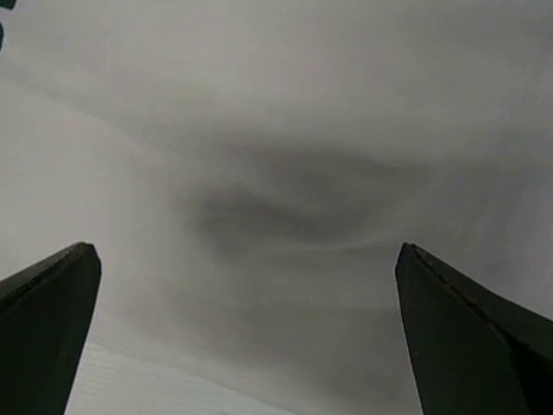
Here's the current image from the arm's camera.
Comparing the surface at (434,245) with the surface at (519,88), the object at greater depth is the surface at (434,245).
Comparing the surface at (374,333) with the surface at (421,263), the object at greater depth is the surface at (374,333).
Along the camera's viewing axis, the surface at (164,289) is 22 cm out.
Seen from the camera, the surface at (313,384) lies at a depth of 23 cm.
